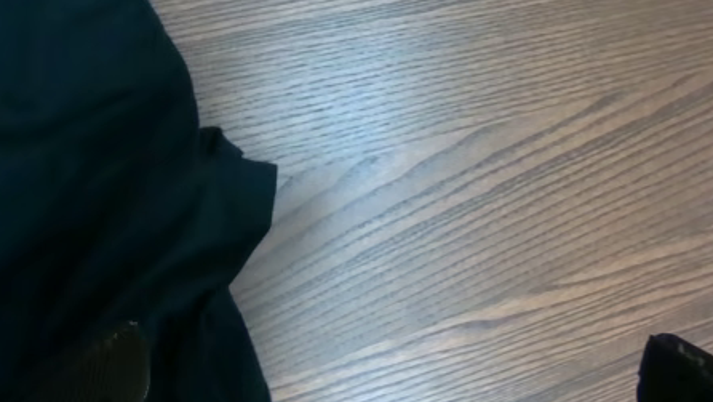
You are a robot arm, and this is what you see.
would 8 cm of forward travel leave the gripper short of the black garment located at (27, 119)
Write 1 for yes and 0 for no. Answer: 1
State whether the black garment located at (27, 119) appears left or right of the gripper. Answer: Left
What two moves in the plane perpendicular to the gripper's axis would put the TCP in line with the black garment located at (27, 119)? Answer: Left by 19.2 cm / down by 2.3 cm
